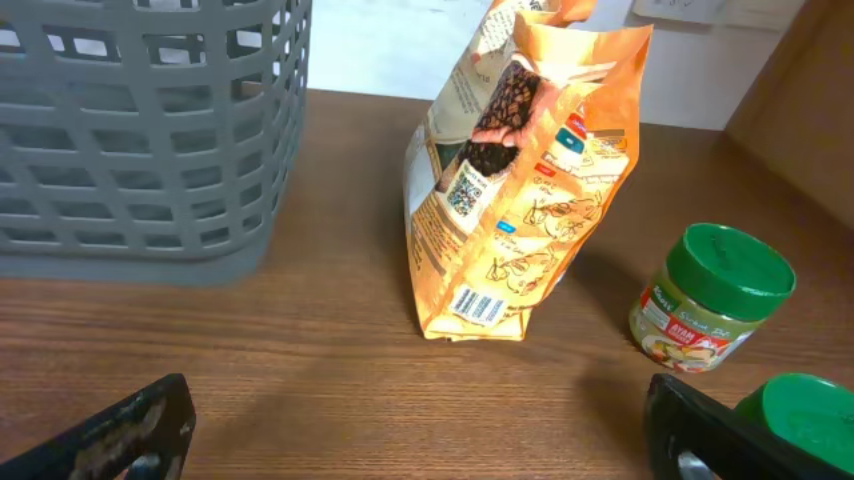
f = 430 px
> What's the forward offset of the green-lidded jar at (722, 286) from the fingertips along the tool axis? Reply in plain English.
The green-lidded jar at (722, 286) lies ahead of the gripper tips, along the gripper axis, by 0.145 meters.
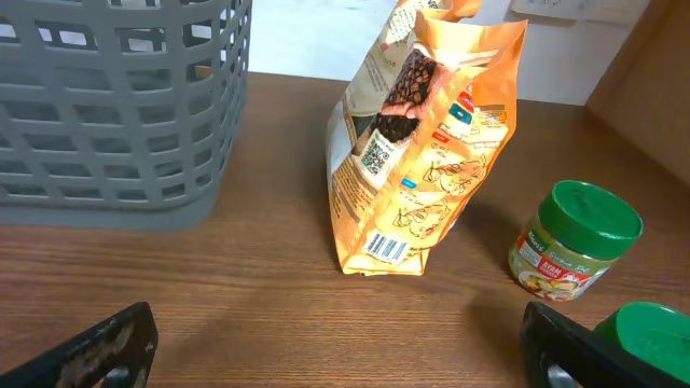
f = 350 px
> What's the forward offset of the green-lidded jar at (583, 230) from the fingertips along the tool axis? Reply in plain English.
The green-lidded jar at (583, 230) lies ahead of the gripper tips, along the gripper axis, by 0.145 meters.
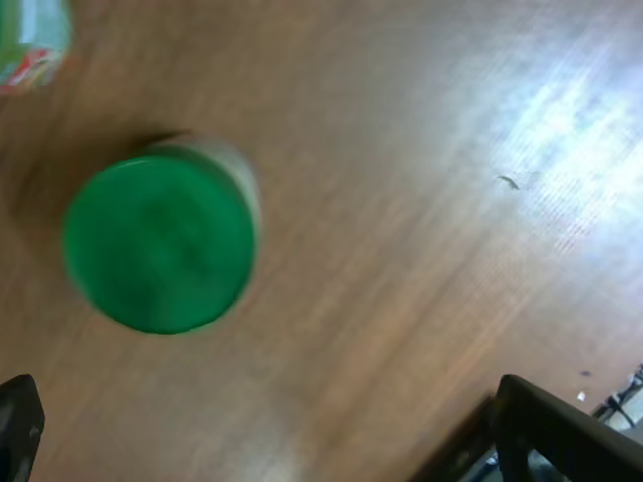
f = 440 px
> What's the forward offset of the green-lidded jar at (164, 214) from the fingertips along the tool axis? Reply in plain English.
The green-lidded jar at (164, 214) lies ahead of the gripper tips, along the gripper axis, by 0.063 meters.
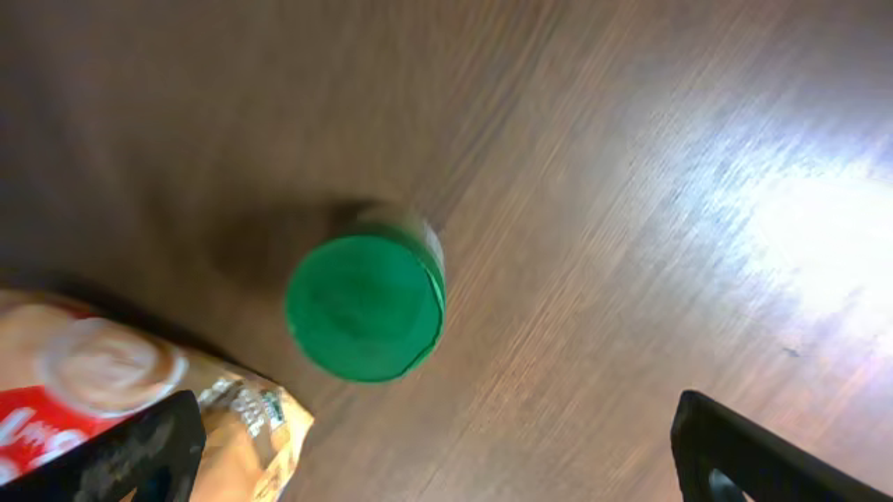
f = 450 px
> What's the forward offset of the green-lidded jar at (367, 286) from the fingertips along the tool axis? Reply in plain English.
The green-lidded jar at (367, 286) lies ahead of the gripper tips, along the gripper axis, by 0.089 meters.
